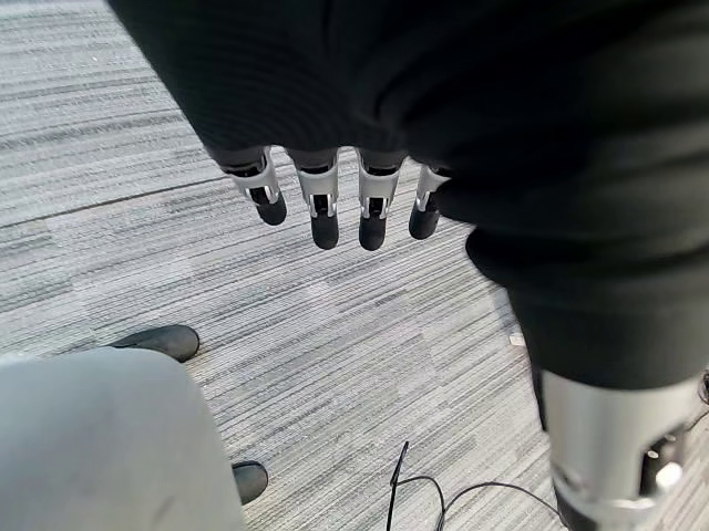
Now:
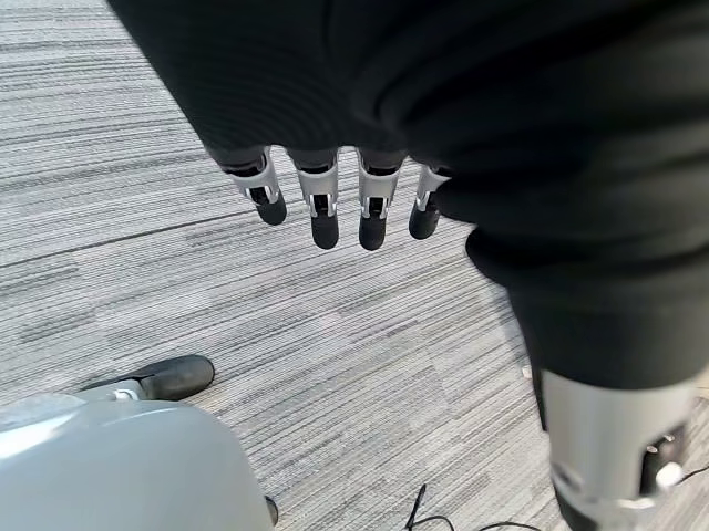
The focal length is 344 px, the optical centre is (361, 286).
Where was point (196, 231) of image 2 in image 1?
[175, 197]
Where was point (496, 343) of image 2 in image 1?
[485, 311]
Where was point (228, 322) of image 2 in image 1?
[212, 291]
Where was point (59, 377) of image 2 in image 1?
[37, 348]
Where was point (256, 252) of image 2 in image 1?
[239, 220]
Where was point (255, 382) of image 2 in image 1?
[242, 351]
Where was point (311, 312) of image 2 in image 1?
[298, 281]
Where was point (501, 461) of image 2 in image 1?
[487, 426]
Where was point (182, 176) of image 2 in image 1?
[157, 139]
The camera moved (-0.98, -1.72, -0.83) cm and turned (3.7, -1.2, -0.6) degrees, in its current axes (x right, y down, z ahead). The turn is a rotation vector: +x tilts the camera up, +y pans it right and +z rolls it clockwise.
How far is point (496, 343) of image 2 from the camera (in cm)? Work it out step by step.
In image 1: (485, 311)
Lens distortion: small
With the camera's turn undone = (485, 311) rotated by (-3.7, 1.2, 0.6) degrees = (494, 335)
Parallax in y = 335 − 343 = -8 px, too small to triangulate
Depth by eye ≈ 80.1 cm
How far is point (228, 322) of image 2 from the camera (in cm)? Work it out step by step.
In image 1: (212, 291)
Lens distortion: small
With the camera's turn undone = (212, 291) rotated by (-3.7, 1.2, 0.6) degrees = (220, 312)
Parallax in y = 312 − 322 = -10 px
Pixels from centre = 312 − 286 = 26 px
Depth = (focal length × move down − pixels from centre × move ahead) ÷ parallax = (344 × (-1.72) − 26 × (-0.83)) ÷ (-10) = (-591.68 − (-21.58)) ÷ (-10) = -570.1 ÷ (-10) = 57.0 cm
